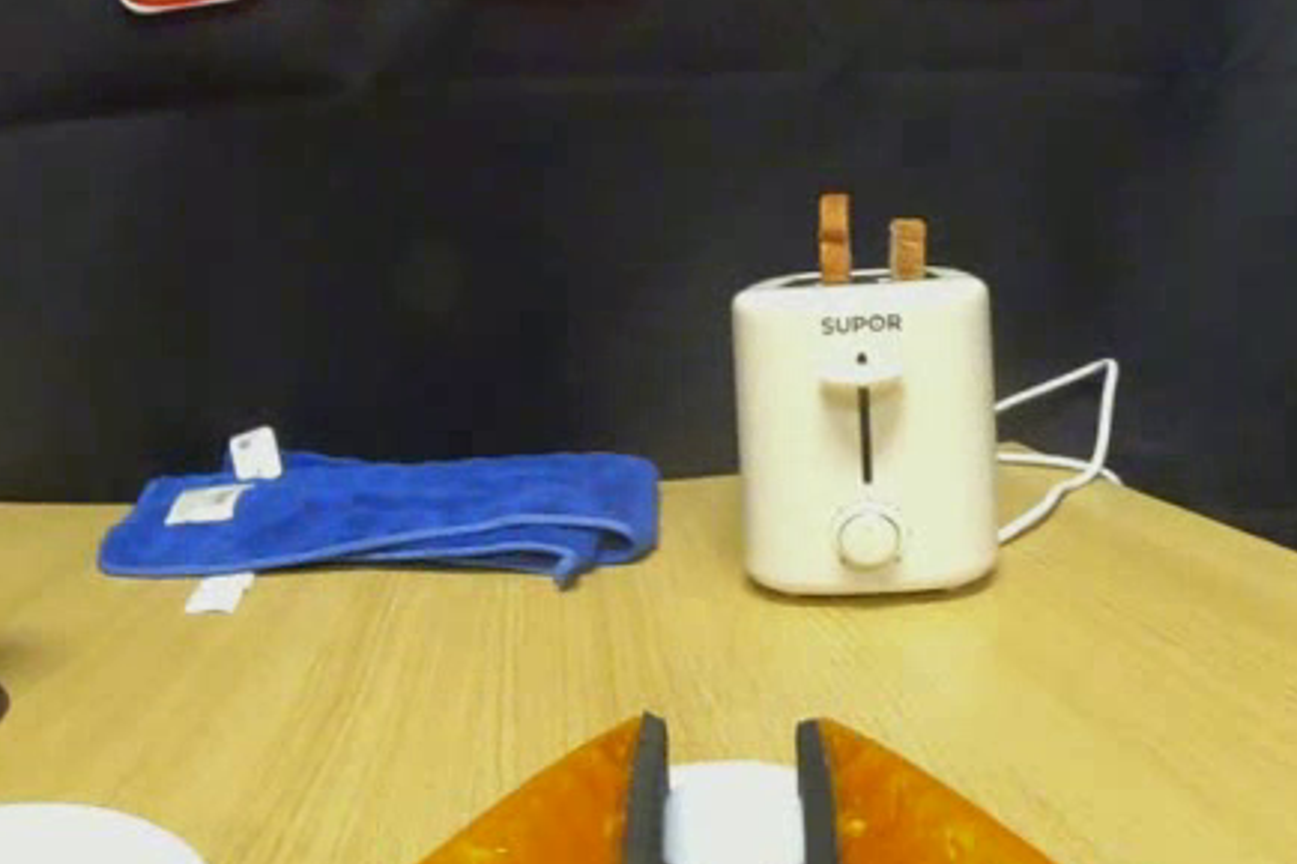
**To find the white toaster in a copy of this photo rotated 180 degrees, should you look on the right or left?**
left

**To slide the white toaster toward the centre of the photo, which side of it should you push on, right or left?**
right

